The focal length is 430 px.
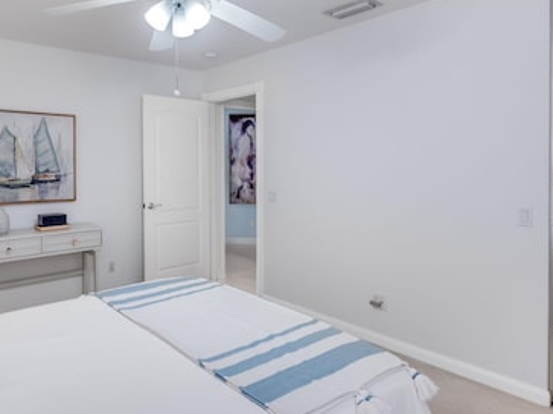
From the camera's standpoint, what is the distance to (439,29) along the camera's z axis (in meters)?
2.83

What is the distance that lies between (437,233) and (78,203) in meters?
3.05

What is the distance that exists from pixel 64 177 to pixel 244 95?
1873mm

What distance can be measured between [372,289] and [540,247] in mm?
1162

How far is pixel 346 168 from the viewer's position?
11.3 feet

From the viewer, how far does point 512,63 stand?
8.39ft

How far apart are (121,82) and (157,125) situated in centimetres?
55

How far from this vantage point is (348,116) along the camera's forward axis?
3389 millimetres

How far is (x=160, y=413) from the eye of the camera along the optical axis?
1.25 meters

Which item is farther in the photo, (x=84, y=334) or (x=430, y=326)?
(x=430, y=326)

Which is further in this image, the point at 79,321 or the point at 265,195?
the point at 265,195

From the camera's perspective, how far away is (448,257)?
9.63ft

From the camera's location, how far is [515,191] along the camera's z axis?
2.62m

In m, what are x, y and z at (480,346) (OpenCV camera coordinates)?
(1.23, 0.84, 2.84)

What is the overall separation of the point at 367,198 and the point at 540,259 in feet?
3.73

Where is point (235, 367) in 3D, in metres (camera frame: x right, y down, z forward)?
(-0.15, 0.55, 1.51)

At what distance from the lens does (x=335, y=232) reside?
11.7 ft

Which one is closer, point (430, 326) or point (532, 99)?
point (532, 99)

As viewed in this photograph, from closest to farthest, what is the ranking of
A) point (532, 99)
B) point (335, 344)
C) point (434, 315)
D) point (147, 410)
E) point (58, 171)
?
point (147, 410), point (335, 344), point (532, 99), point (434, 315), point (58, 171)

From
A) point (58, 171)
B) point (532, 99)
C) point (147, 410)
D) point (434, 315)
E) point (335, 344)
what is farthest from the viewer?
point (58, 171)

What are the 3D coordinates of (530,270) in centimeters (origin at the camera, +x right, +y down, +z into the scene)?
(142, 34, 261)

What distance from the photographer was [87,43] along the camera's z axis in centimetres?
348

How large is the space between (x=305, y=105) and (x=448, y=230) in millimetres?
1540
